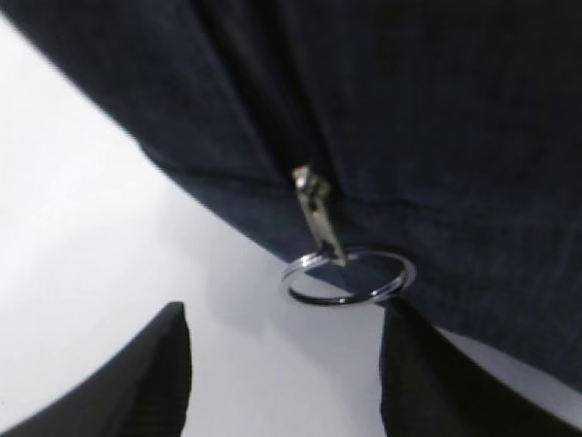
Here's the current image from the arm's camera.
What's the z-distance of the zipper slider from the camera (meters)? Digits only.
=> 0.081
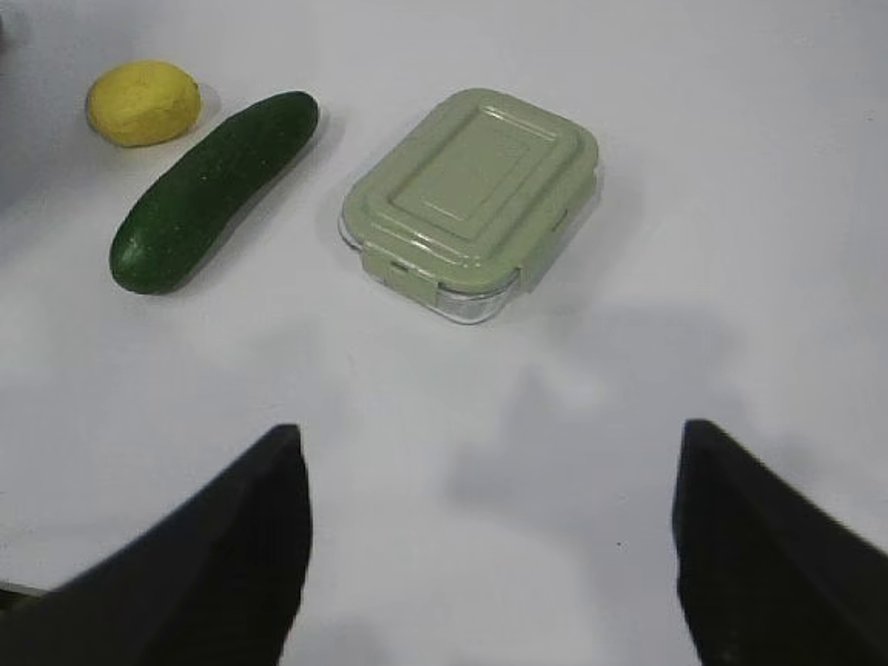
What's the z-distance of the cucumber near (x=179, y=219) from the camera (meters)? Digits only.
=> 0.412
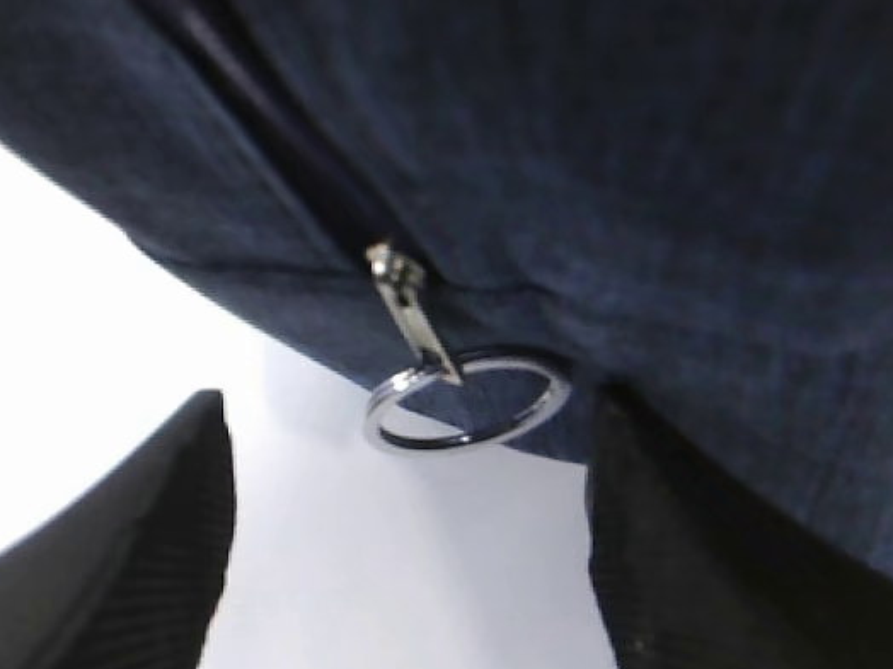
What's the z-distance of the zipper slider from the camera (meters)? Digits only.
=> 0.097
